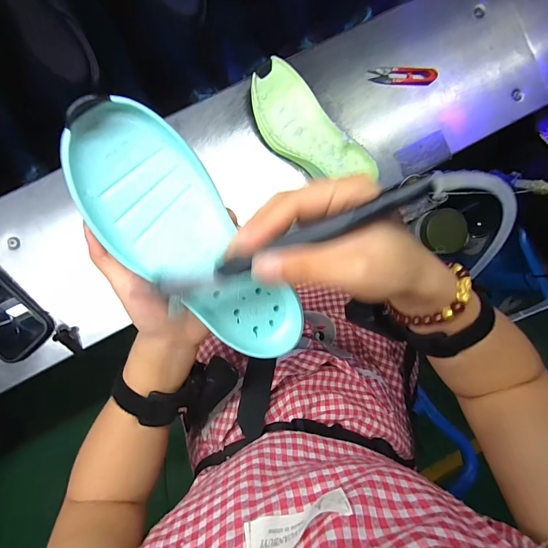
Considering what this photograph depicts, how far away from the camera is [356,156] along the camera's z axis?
456 mm

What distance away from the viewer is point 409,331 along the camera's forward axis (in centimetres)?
25.7

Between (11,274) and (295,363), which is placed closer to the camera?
(295,363)

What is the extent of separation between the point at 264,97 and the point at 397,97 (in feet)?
0.686

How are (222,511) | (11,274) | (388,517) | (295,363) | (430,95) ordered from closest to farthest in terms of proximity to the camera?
(388,517) < (222,511) < (295,363) < (11,274) < (430,95)

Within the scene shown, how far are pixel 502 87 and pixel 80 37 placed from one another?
64.3 centimetres

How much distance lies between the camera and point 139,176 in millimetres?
216

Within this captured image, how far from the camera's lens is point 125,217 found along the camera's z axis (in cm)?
21.9

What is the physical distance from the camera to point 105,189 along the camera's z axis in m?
0.209

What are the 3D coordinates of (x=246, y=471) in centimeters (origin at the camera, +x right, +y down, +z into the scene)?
(-2.1, 14.9, 24.2)

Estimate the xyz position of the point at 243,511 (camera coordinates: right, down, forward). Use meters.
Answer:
(-0.019, 0.152, 0.204)

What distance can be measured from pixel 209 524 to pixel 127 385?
121 millimetres

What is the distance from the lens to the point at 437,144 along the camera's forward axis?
49.4cm

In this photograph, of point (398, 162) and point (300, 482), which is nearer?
point (300, 482)

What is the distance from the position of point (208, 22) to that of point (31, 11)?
0.795 ft

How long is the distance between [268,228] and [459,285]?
0.446 ft

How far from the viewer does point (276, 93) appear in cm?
43.8

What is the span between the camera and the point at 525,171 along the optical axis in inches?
28.17

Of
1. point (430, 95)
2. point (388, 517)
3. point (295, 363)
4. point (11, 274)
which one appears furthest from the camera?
point (430, 95)

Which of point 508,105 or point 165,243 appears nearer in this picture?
point 165,243

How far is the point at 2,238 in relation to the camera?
437mm

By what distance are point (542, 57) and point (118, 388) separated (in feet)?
2.520

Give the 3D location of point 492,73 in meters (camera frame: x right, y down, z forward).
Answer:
(0.348, -0.320, 0.509)
